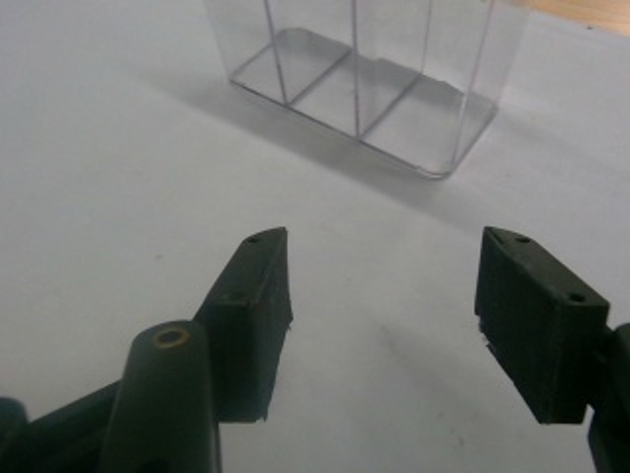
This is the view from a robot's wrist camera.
depth of the spot at (615, 310)

Approx. 14.0 cm

Which is farther from the spot the photo was taken from, the spot at (471, 225) or the spot at (613, 424)?

The spot at (471, 225)

Can you tell if the spot at (394, 306) is more than 10 cm away from the camera? True or false?

True

Say the depth of the spot at (331, 158).

Approx. 19.1 cm

Not the pixel distance, the real one: how far is the spot at (331, 105) from the spot at (312, 50)?

Approx. 2.6 cm

